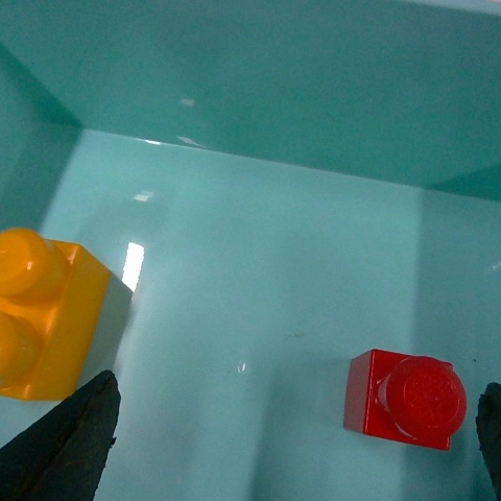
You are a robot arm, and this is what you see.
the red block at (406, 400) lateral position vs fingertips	4 cm right
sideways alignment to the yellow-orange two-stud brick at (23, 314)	10 cm left
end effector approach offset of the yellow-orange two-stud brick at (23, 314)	5 cm
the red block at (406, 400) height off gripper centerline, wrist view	3 cm down
